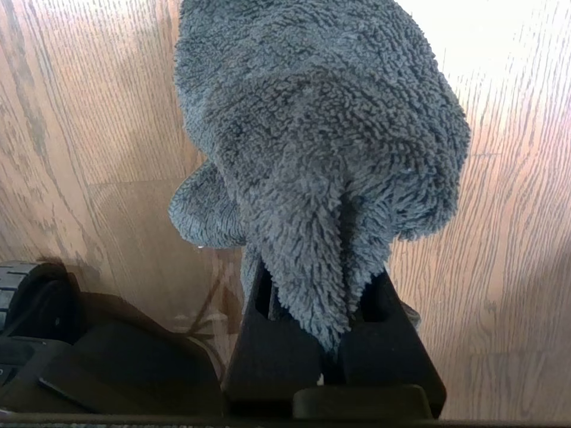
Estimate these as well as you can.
Question: What distance is the surface at (147, 142) from the camera at?
Answer: 456 millimetres

Question: Guess how far the surface at (510, 41) is from the lens.
Answer: 425 millimetres

Question: How much distance separates the camera from the surface at (490, 257)?
Answer: 540 millimetres

Question: Along the viewing direction, how far away is the surface at (495, 329)?
Answer: 594 millimetres

Question: the camera and the surface at (57, 38) less than 720 millimetres apart? Reply YES or NO.
Answer: YES

